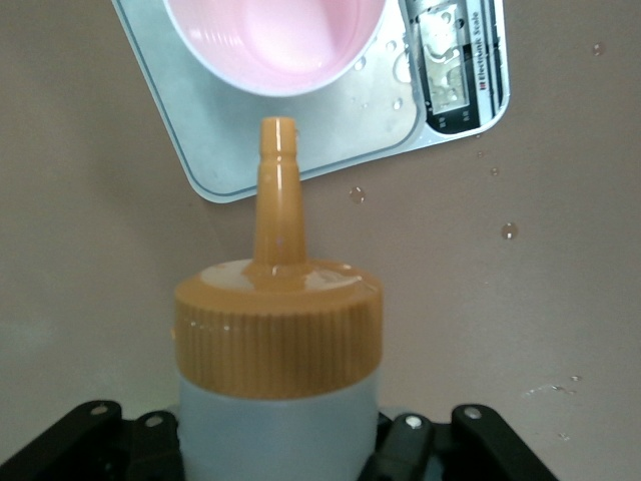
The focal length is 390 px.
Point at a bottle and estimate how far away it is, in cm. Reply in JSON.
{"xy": [278, 348], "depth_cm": 13.2}
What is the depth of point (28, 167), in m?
0.272
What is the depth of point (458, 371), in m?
0.326
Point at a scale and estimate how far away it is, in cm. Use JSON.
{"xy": [428, 85], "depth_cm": 22.4}
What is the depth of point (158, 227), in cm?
28.6
